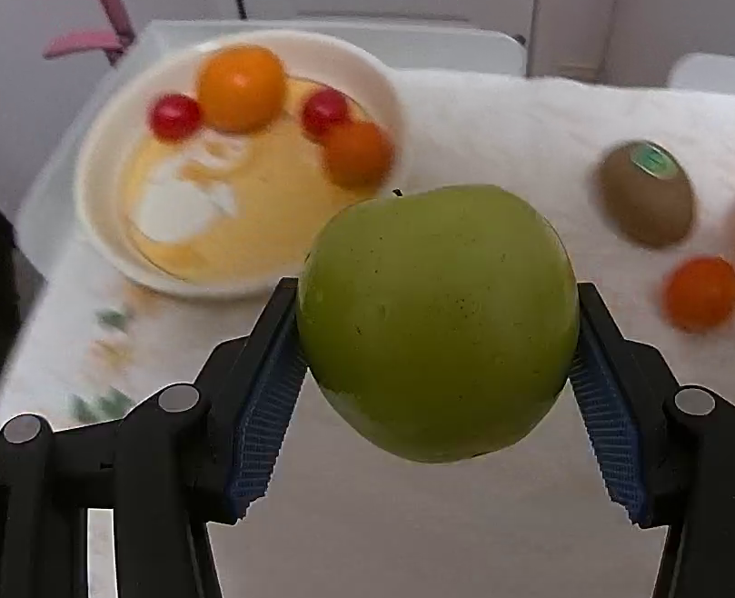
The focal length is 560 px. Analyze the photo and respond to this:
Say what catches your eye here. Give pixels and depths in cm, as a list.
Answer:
- bowl (105, 158): 30.7 cm
- mandarin (240, 86): 29.9 cm
- green apple (438, 321): 8.9 cm
- table (442, 594): 20.5 cm

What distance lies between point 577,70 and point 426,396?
4.565 ft

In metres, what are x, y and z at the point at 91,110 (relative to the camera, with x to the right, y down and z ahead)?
(-0.179, -0.107, 0.312)

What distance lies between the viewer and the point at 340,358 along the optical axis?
9.5 cm

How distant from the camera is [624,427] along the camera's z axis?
0.257 ft

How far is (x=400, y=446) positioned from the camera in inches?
4.01

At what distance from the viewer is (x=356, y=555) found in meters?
0.218

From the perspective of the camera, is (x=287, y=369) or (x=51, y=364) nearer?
(x=287, y=369)

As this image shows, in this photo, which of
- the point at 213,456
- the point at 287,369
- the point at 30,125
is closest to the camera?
the point at 213,456

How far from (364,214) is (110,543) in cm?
21.8

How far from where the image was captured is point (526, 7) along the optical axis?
1120 millimetres

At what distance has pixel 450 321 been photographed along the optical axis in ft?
0.290

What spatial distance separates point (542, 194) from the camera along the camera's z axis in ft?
0.963

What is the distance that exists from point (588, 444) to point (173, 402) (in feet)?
0.638

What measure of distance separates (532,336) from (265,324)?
0.047 metres

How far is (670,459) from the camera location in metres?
0.071

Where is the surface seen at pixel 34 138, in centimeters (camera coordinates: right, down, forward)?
(-55.2, -21.9, 77.5)

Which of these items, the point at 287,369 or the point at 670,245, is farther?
the point at 670,245
